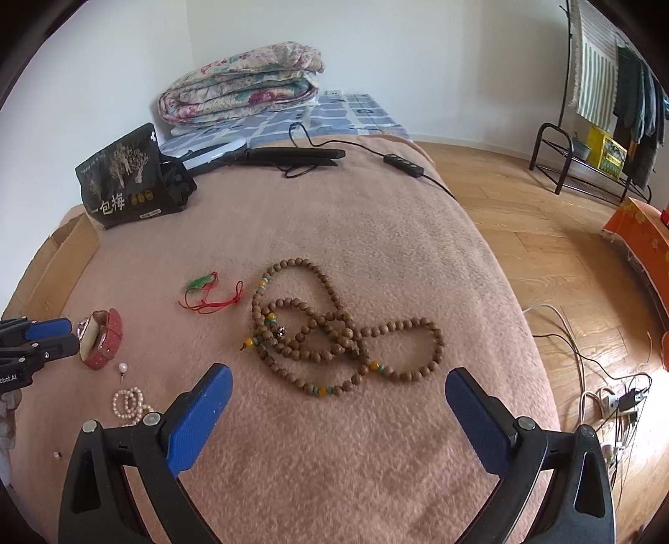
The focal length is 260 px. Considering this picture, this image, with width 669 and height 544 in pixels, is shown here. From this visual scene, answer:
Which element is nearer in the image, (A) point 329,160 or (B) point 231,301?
(B) point 231,301

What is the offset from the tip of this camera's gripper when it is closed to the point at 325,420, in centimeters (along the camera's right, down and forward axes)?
(-0.7, 3.9, 0.8)

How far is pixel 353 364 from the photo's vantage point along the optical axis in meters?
0.16

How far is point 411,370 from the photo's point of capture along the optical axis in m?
0.15

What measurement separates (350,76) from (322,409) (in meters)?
1.60

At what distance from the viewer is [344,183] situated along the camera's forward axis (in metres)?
0.32

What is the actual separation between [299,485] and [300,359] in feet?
0.26

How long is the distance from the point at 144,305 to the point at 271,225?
0.516 ft

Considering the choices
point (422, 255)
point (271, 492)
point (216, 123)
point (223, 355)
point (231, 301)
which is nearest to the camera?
point (271, 492)

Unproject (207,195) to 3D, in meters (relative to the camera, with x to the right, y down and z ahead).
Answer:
(-0.195, -0.144, 0.338)

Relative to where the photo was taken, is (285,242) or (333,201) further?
(333,201)

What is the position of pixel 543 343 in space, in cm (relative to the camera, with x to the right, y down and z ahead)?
(52.0, 13.3, 48.0)

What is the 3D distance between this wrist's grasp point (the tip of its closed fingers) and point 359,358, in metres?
0.03

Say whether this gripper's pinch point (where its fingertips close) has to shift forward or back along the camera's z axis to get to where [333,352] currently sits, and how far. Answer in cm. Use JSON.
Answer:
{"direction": "forward", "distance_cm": 2.0}

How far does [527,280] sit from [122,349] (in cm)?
89.2

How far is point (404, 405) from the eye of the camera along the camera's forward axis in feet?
0.46

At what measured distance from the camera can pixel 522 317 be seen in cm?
18.1

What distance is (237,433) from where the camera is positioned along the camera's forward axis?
13.1 centimetres

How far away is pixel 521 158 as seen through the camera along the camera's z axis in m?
1.33

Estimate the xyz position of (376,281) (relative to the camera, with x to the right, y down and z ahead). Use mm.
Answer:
(33, -7, 204)

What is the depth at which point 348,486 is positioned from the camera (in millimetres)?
110

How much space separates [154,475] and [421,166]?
0.45m

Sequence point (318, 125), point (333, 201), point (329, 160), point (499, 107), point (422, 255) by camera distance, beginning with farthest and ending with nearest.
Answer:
1. point (499, 107)
2. point (318, 125)
3. point (329, 160)
4. point (333, 201)
5. point (422, 255)

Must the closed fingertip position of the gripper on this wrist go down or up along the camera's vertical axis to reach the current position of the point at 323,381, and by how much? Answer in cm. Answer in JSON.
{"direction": "down", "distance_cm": 2.0}

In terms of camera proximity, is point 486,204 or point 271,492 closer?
point 271,492

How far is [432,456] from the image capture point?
117 mm

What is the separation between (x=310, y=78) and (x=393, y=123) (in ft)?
1.61
